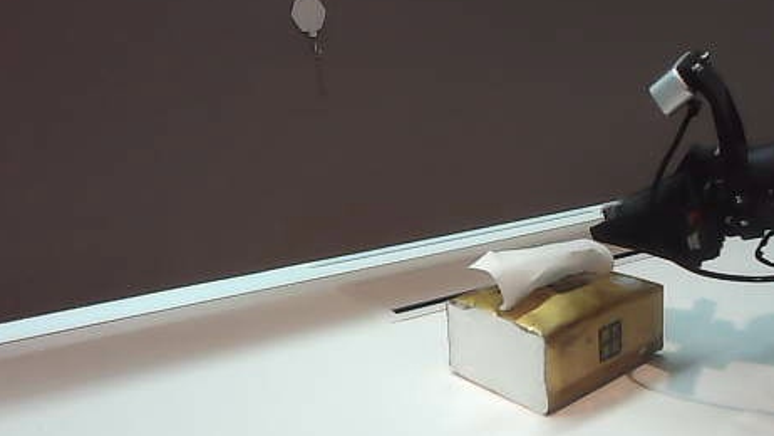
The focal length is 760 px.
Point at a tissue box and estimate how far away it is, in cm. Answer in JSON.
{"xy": [582, 331], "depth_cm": 51.4}
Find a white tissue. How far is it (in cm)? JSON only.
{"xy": [518, 270], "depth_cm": 51.6}
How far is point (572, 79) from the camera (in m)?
0.86
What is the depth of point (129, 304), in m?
0.70
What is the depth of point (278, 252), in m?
0.73
